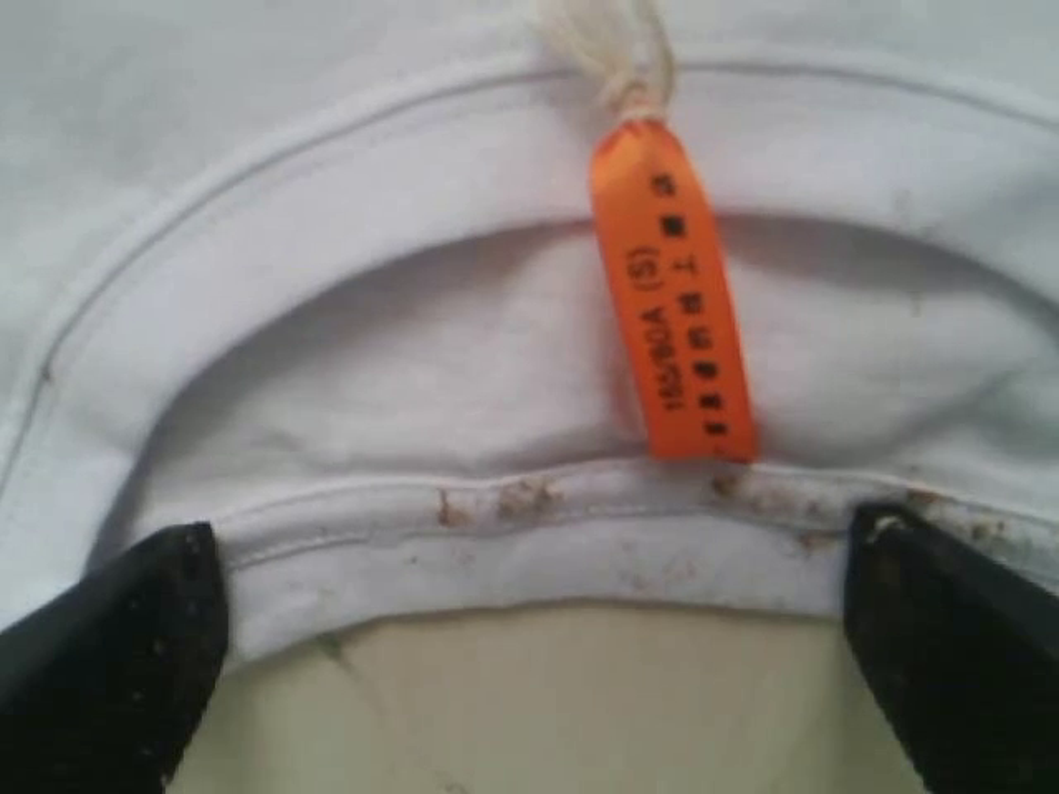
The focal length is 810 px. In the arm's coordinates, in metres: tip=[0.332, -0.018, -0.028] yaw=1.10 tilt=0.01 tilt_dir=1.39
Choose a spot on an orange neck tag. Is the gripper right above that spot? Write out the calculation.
Orange neck tag: pixel (670, 298)
Going straight down, the gripper lands at: (537, 578)
Error right in the picture ~ 0.014 m
Error up in the picture ~ 0.047 m
Picture right, in the arm's axes = (cos(yaw), sin(yaw)) = (cos(1.10), sin(1.10)) = (0.454, 0.891)
Picture up, in the arm's axes = (-sin(yaw), cos(yaw)) = (-0.891, 0.454)
Move = error right * picture right + error up * picture up = 0.014 * (0.454, 0.891) + 0.047 * (-0.891, 0.454) = (-0.036, 0.034) m
Goal = tip + move = (0.332, -0.018) + (-0.036, 0.034) = (0.296, 0.016) m
Distance to move = sqrt((-0.036)**2 + 0.034**2) = 0.050 m
Lined up (within 0.02 m)? 0.050 >= 0.02, so no
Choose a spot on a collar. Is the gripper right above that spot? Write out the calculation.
Collar: pixel (498, 530)
Going straight down, the gripper lands at: (537, 578)
Error right in the picture ~ -0.005 m
Error up in the picture ~ 0.011 m
Picture right, in the arm's axes = (cos(yaw), sin(yaw)) = (cos(1.10), sin(1.10)) = (0.454, 0.891)
Picture up, in the arm's axes = (-sin(yaw), cos(yaw)) = (-0.891, 0.454)
Move = error right * picture right + error up * picture up = -0.005 * (0.454, 0.891) + 0.011 * (-0.891, 0.454) = (-0.012, 0.001) m
Goal = tip + move = (0.332, -0.018) + (-0.012, 0.001) = (0.320, -0.017) m
Distance to move = sqrt((-0.012)**2 + 0.001**2) = 0.012 m
Lined up (within 0.02 m)? 0.012 < 0.02, so yes
